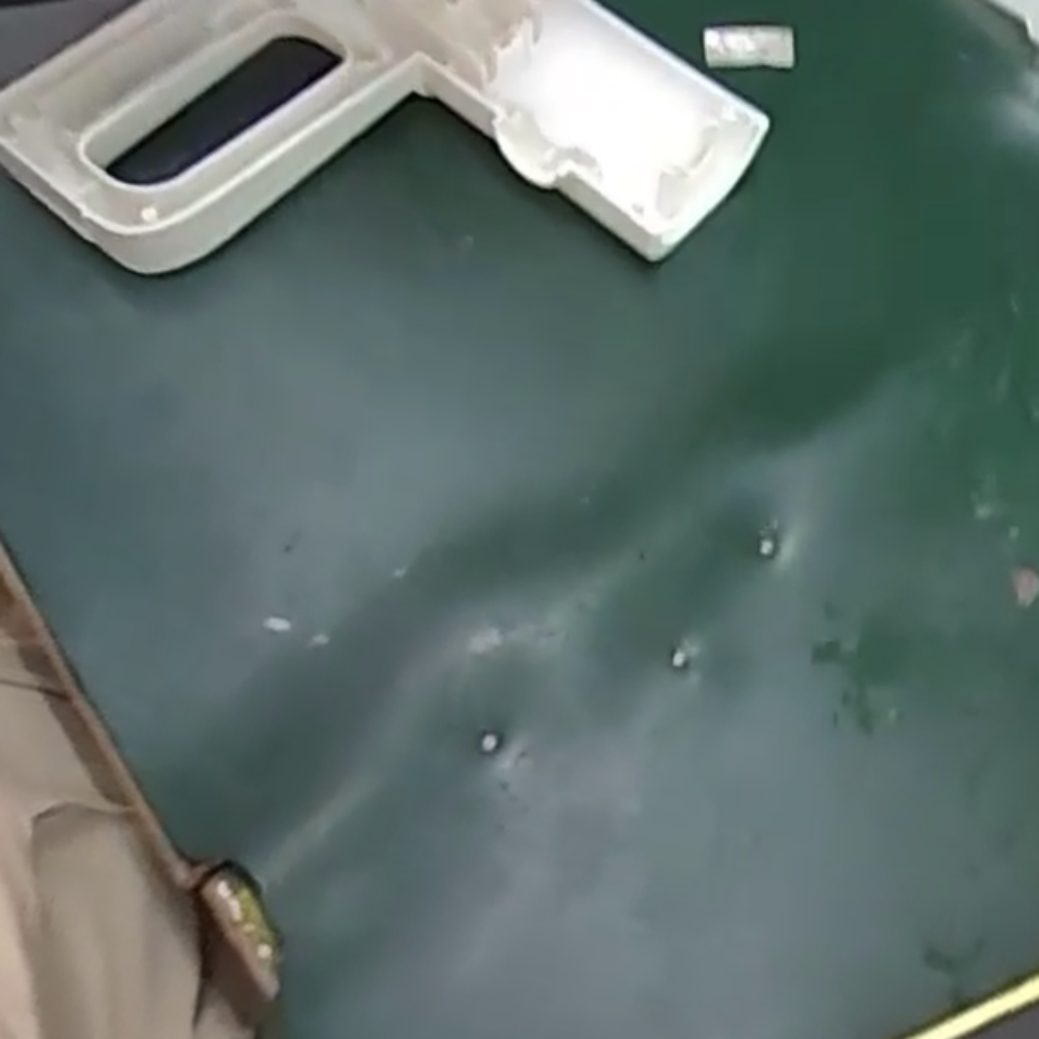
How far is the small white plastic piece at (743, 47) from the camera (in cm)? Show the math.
Opposite edges: (703, 47), (795, 47)
Real size ≈ 3.5 cm
Apparent size = 795 - 703 = 92 px
Focal length ≈ 1260 px
Depth = focal length × real size / apparent size = 1260 × 3.5 / 92 = 47.9 cm
